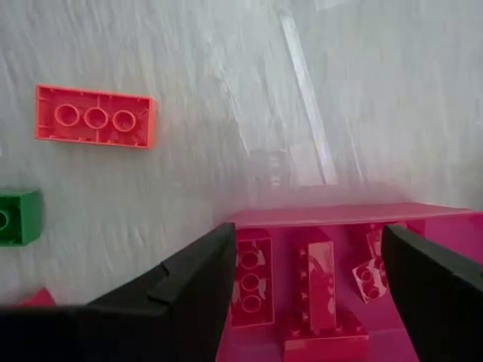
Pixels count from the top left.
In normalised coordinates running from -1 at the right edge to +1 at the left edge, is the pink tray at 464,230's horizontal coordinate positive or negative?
negative
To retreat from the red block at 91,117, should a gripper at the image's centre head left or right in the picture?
right
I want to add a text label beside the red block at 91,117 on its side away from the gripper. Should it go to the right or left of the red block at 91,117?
left
